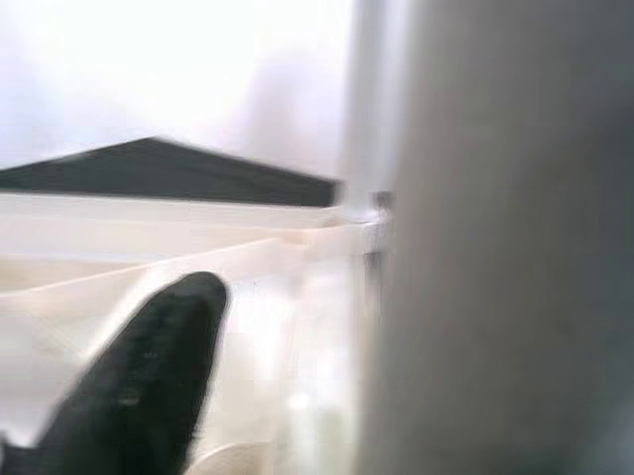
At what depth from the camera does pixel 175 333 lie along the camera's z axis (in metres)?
0.07

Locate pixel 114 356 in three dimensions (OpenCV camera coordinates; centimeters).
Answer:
(-3.4, 2.0, 6.5)

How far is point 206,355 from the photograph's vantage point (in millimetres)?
79

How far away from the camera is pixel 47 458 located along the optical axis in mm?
65

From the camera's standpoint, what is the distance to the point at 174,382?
0.224 feet

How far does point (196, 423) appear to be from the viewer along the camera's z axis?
7.4 centimetres

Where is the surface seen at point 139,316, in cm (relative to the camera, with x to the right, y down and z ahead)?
(-3.5, 1.6, 7.8)

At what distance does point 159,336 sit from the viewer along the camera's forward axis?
0.233 ft

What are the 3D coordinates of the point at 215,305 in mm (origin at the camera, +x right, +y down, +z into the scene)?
(-23, 15, 90)

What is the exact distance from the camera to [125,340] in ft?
0.23

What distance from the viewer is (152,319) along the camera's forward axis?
0.08 meters

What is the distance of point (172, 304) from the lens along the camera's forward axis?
0.08 metres
